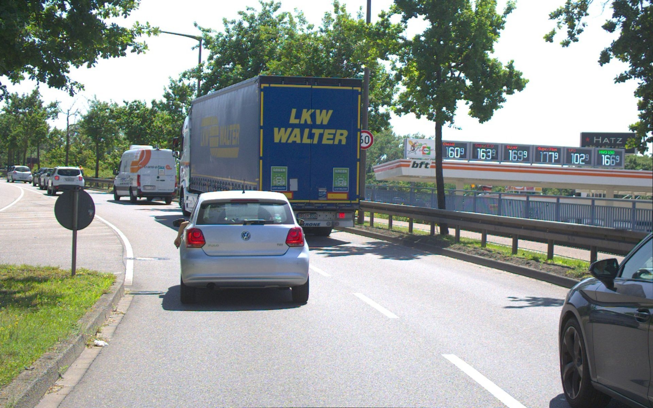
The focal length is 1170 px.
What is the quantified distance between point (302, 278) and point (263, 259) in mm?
534

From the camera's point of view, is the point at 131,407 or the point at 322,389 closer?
the point at 131,407

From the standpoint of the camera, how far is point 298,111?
1106 inches

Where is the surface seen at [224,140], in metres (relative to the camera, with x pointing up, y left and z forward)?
(1.80, 3.03, 35.57)

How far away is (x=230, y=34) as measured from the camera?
171 feet

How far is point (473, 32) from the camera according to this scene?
2747cm

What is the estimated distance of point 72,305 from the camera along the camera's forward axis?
13.3 m

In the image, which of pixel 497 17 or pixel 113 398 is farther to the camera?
pixel 497 17

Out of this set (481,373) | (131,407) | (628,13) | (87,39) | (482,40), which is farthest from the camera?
(482,40)

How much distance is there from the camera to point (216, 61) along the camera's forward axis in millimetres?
53405

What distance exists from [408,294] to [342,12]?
25280 millimetres

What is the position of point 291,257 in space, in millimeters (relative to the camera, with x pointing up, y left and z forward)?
(-699, 398, 14329)

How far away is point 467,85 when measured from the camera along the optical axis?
27.7 metres

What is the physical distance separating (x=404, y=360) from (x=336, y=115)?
18311mm

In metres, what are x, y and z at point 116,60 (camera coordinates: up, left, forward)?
(2.12, 3.17, 17.80)

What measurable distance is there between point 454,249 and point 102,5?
35.8 ft

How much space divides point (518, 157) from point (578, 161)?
3.17 meters

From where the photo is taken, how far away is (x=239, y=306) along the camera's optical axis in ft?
48.3

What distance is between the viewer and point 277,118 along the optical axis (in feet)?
91.5

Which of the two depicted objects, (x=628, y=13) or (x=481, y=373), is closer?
(x=481, y=373)

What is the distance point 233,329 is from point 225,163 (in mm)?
23237

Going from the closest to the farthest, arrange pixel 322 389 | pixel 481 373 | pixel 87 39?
pixel 322 389
pixel 481 373
pixel 87 39

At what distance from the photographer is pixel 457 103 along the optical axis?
27.6 m
